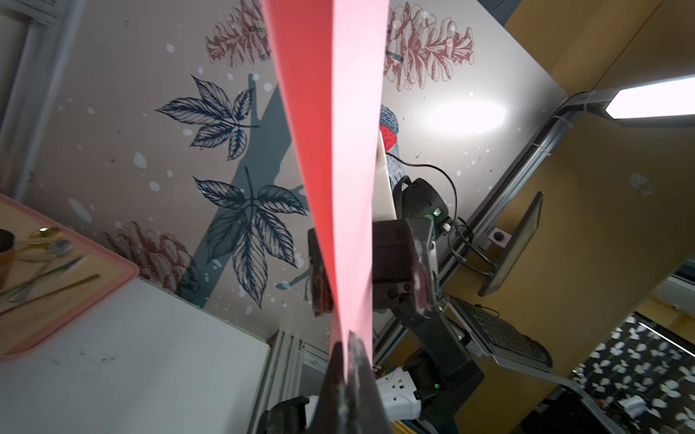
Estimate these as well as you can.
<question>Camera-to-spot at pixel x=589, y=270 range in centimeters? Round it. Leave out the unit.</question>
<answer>79</answer>
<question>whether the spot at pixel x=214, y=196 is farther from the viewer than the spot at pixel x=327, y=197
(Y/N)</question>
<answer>Y</answer>
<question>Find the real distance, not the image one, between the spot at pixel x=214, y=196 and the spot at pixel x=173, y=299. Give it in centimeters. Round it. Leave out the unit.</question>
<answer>26</answer>
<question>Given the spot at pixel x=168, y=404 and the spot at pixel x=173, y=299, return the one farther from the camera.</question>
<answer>spot at pixel x=173, y=299</answer>
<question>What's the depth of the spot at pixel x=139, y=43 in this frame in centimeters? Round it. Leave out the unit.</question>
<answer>52</answer>
